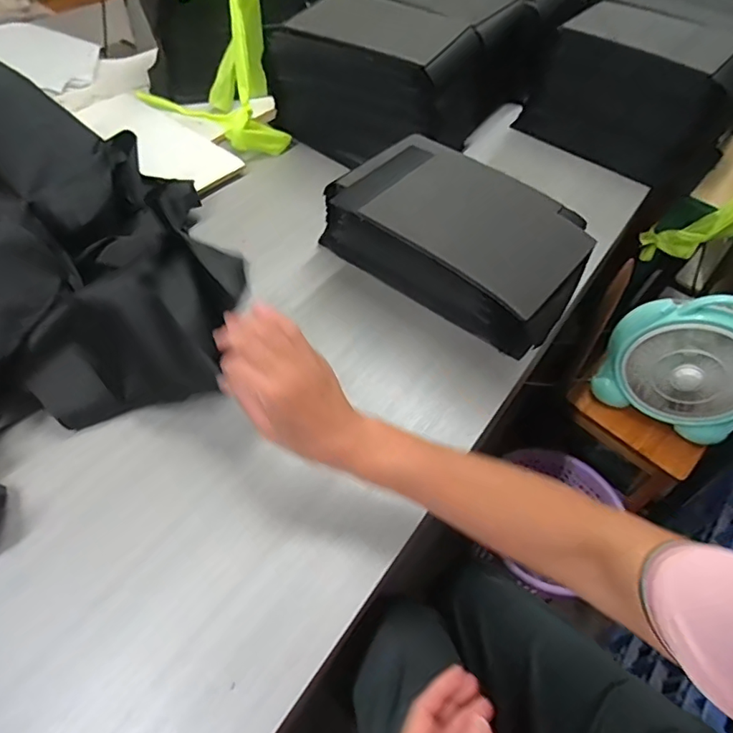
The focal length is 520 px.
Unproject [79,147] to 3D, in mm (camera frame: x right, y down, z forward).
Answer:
(-354, -270, 617)

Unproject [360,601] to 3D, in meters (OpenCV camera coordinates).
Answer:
(-0.006, 0.202, 0.450)

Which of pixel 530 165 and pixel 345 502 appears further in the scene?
pixel 530 165

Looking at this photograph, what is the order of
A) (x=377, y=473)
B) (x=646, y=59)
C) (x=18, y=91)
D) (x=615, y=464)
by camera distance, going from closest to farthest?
1. (x=377, y=473)
2. (x=18, y=91)
3. (x=646, y=59)
4. (x=615, y=464)

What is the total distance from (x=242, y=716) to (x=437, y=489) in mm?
229

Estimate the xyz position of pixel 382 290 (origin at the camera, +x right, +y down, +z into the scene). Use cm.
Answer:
(2.0, -9.6, 66.2)

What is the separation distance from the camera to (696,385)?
0.83 metres

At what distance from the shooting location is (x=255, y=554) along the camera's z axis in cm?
47.0

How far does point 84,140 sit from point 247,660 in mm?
612

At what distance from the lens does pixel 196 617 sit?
43.3 centimetres

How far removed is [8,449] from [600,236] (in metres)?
0.90

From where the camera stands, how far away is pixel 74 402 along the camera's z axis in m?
0.51

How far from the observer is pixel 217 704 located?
1.307ft

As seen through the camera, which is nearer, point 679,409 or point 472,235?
point 472,235

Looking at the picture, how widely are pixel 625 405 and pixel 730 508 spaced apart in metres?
0.30

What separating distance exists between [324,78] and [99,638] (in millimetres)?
706

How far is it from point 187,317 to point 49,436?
0.21m

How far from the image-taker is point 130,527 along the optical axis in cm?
46.7

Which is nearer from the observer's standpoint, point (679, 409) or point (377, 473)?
point (377, 473)

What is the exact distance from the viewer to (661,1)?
796 mm

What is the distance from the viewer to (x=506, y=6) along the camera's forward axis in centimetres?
78.9

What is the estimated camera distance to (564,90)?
815mm

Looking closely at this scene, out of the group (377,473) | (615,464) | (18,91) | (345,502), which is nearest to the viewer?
(377,473)
